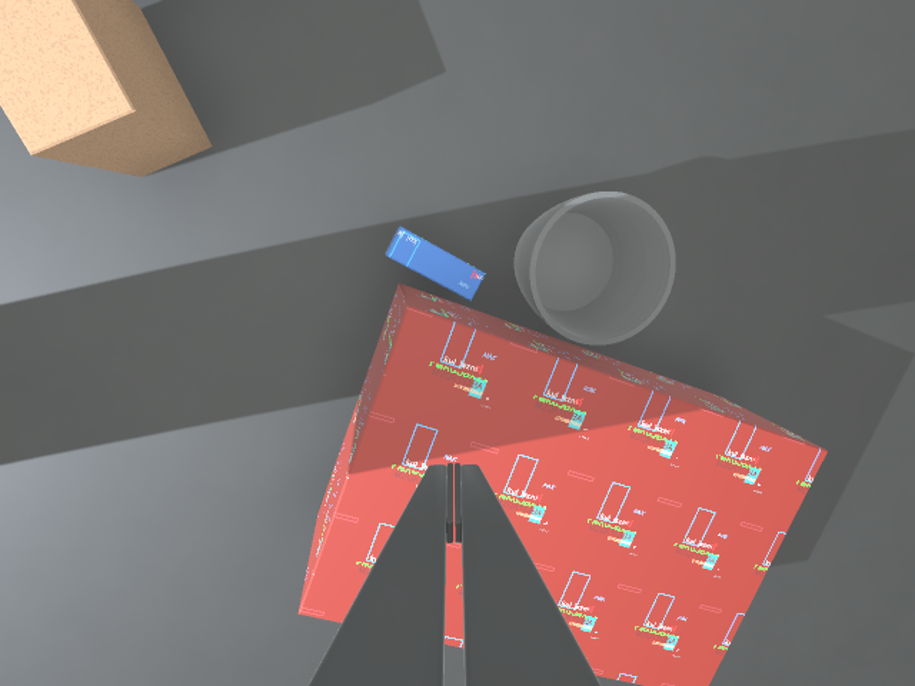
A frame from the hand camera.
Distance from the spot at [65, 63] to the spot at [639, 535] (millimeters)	313
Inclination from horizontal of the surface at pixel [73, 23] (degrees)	1
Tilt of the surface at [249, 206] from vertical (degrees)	90
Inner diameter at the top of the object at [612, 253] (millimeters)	71
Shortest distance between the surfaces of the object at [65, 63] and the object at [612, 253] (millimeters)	169
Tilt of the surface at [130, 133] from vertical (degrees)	0
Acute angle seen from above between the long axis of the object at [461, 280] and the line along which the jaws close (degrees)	29
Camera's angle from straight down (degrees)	15
